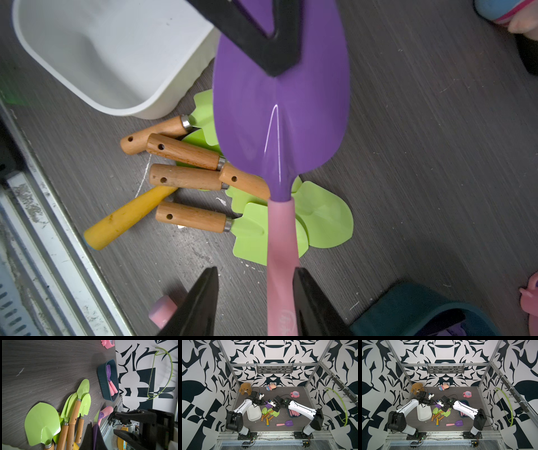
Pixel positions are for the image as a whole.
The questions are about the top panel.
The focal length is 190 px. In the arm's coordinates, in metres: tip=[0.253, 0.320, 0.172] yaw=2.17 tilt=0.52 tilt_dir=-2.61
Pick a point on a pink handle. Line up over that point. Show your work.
Pink handle: at (281, 262)
Going straight down, the gripper lands at: (255, 219)
Error right in the picture ~ 0.013 m
Error up in the picture ~ 0.002 m
Picture right, in the arm's axes = (cos(yaw), sin(yaw)) = (cos(2.17), sin(2.17)) = (-0.564, 0.826)
Picture up, in the arm's axes = (-sin(yaw), cos(yaw)) = (-0.826, -0.564)
Move = error right * picture right + error up * picture up = 0.013 * (-0.564, 0.826) + 0.002 * (-0.826, -0.564) = (-0.009, 0.010) m
Goal = tip + move = (0.253, 0.320) + (-0.009, 0.010) = (0.244, 0.330) m
Length of the move = sqrt((-0.009)**2 + 0.010**2) = 0.013 m
Lined up before the move (within 0.02 m)? 0.013 < 0.02, so yes
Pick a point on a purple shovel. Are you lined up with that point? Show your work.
Purple shovel: at (279, 117)
Going straight down, the gripper lands at: (255, 219)
Error right in the picture ~ 0.010 m
Error up in the picture ~ 0.077 m
Picture right, in the arm's axes = (cos(yaw), sin(yaw)) = (cos(2.17), sin(2.17)) = (-0.564, 0.826)
Picture up, in the arm's axes = (-sin(yaw), cos(yaw)) = (-0.826, -0.564)
Move = error right * picture right + error up * picture up = 0.010 * (-0.564, 0.826) + 0.077 * (-0.826, -0.564) = (-0.069, -0.035) m
Goal = tip + move = (0.253, 0.320) + (-0.069, -0.035) = (0.184, 0.285) m
Length of the move = sqrt((-0.069)**2 + (-0.035)**2) = 0.077 m
Lined up (within 0.02 m)? 0.077 >= 0.02, so no
